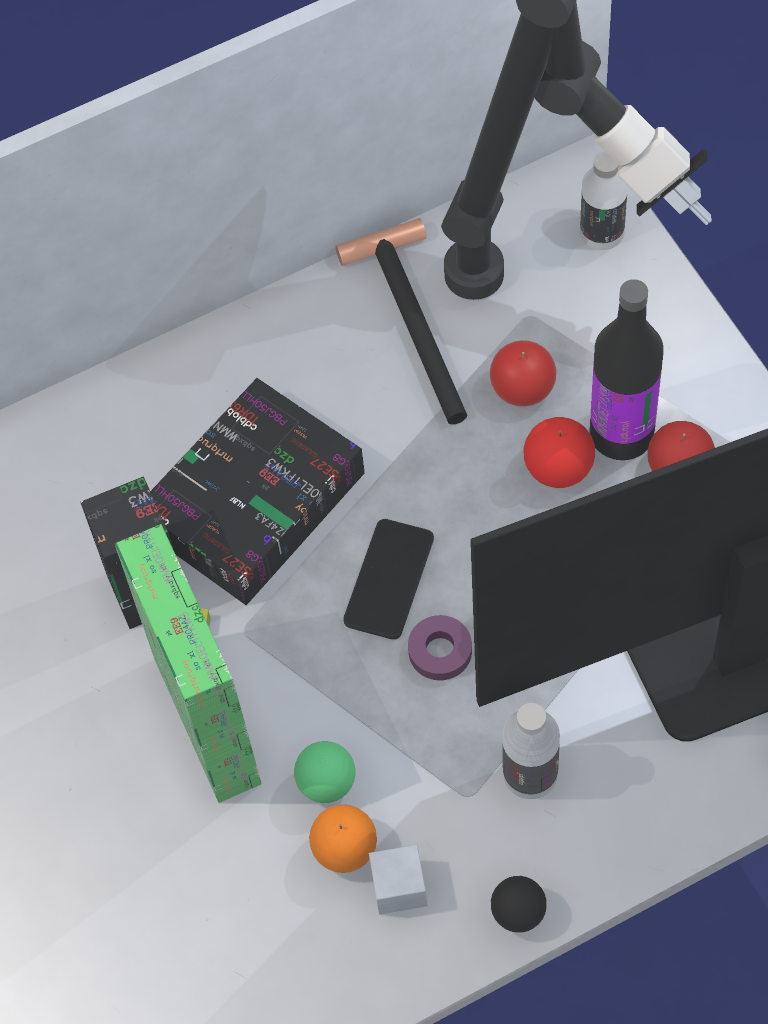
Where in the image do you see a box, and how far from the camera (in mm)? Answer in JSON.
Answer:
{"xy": [254, 489], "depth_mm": 2580}

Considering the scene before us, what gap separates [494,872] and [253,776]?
27.9cm

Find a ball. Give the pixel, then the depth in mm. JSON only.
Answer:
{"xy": [518, 904], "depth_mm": 2342}

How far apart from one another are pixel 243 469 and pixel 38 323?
11.53 inches

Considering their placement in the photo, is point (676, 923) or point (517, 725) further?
point (676, 923)

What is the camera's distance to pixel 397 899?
236.8 cm

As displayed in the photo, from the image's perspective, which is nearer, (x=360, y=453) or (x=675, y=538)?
(x=675, y=538)

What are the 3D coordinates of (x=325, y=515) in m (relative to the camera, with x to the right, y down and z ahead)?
(-0.068, 0.004, 2.624)

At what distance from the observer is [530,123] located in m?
2.774

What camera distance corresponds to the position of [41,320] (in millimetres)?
2612

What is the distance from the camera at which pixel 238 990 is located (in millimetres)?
2373

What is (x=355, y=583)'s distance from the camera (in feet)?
8.480

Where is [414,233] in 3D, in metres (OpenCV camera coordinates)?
(0.037, -0.342, 2.777)

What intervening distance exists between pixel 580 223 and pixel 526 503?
0.383 metres

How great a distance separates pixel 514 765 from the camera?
2382mm

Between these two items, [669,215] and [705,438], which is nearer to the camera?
[705,438]

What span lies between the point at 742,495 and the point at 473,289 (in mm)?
655

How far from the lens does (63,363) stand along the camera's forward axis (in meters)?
2.704

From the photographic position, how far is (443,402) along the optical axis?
104.93 inches
